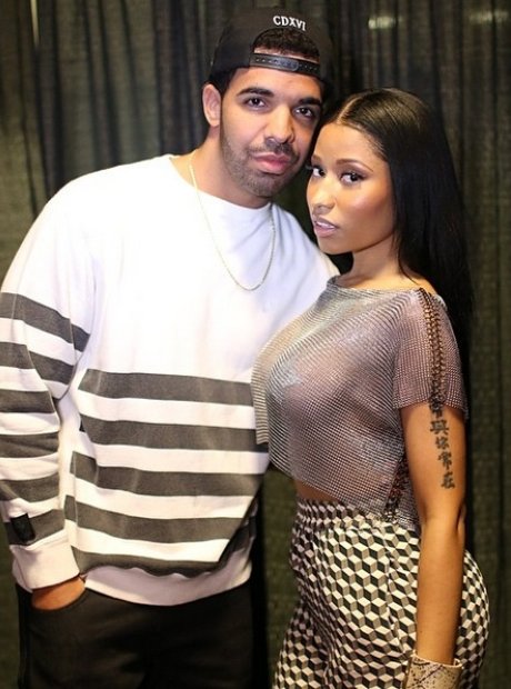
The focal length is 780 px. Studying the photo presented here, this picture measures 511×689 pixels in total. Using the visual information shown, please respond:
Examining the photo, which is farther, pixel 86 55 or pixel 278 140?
pixel 86 55

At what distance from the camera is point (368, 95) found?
1276mm

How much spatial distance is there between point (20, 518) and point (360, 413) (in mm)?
628

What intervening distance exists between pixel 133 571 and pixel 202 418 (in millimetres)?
303

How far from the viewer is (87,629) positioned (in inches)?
55.1

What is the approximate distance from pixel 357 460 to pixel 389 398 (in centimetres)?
11

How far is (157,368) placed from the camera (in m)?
1.41

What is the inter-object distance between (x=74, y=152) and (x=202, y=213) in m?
0.48

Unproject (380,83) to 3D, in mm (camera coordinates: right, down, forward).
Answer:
(283, -589, 1771)

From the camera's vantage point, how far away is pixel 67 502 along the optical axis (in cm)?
146

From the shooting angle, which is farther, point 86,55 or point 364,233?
point 86,55

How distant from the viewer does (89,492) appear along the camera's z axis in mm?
1426

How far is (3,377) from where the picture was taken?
1.37 m

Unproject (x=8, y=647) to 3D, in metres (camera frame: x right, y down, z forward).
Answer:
(-0.59, 0.73, 1.88)

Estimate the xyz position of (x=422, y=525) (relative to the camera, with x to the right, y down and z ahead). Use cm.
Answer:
(25, 27, 117)

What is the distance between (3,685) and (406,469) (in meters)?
1.25

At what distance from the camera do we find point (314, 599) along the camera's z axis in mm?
1284

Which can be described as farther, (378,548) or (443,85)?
(443,85)

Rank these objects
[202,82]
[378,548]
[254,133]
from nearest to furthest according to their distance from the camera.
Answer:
[378,548] → [254,133] → [202,82]

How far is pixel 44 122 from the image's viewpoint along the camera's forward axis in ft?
5.83

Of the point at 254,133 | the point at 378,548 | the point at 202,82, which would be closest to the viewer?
the point at 378,548

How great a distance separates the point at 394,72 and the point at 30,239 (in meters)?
0.91

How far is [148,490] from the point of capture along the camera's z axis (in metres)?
1.41
